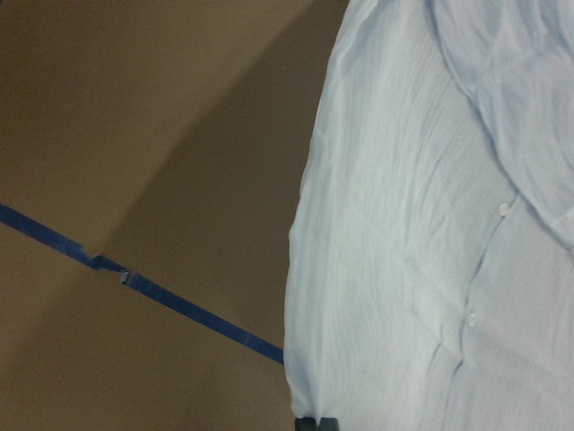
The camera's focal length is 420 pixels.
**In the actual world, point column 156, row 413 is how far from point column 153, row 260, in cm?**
10.8 cm

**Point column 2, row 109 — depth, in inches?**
9.9 in

